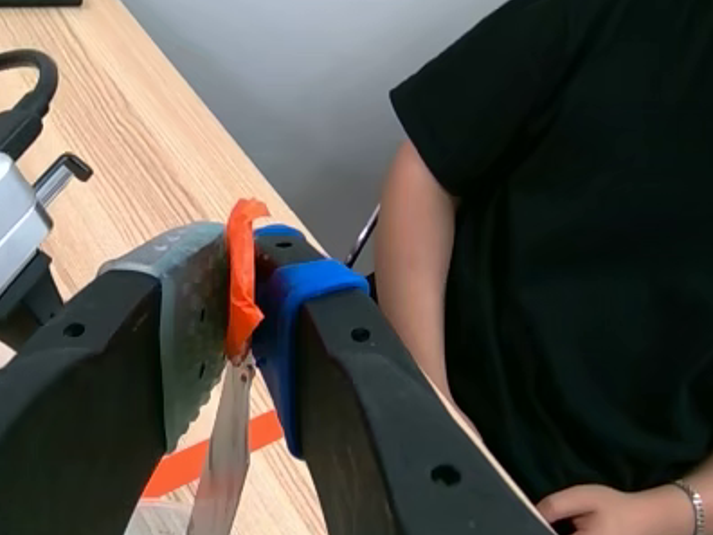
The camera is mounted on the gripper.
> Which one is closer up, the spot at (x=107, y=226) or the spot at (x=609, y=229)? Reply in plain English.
Should be the spot at (x=107, y=226).
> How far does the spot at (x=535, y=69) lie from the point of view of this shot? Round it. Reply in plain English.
I'd estimate 25 inches.
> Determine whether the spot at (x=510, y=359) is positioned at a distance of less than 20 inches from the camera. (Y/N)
N
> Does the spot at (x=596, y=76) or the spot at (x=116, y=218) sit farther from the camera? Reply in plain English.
The spot at (x=596, y=76), I'd say.
